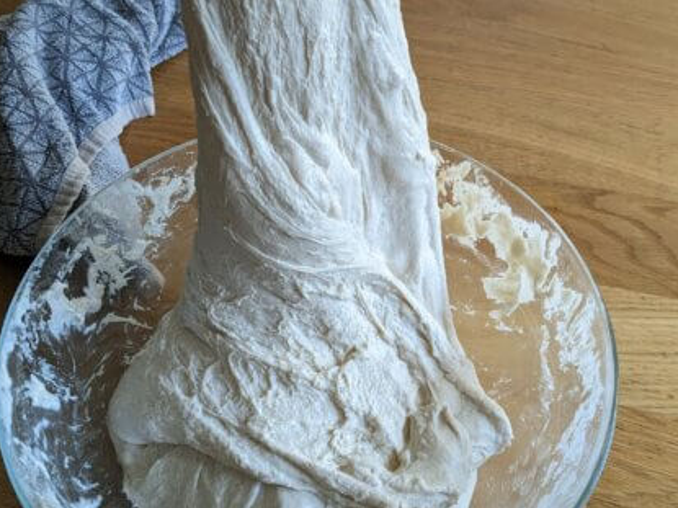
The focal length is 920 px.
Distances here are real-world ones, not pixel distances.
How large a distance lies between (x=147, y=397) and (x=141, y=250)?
13 centimetres

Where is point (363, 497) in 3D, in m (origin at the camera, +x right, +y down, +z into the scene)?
(0.01, 0.10, 0.39)

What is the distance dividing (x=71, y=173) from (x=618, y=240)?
352 millimetres

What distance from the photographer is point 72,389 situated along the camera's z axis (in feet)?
1.56

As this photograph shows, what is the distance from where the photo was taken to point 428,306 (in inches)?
17.7

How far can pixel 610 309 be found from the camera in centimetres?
57

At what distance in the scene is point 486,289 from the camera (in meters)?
0.54

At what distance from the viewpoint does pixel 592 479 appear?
397 millimetres

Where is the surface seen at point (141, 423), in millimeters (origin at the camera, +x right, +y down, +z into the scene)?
(-91, 78, 425)

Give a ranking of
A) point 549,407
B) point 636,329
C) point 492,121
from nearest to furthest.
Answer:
point 549,407 → point 636,329 → point 492,121

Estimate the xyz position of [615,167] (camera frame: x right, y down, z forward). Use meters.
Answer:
(0.19, -0.06, 0.64)

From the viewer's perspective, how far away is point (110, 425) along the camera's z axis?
441mm

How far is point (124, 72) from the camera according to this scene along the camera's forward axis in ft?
2.08

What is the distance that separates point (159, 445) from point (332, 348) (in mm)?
94

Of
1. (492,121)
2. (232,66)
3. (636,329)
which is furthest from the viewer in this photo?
(492,121)

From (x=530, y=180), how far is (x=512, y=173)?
13 millimetres

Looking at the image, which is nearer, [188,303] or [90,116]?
[188,303]

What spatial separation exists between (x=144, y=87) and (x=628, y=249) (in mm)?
348

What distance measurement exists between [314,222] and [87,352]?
176 millimetres

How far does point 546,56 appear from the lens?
710 mm

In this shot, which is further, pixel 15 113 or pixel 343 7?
pixel 15 113

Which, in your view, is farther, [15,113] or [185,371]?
[15,113]

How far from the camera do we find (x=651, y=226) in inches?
24.0
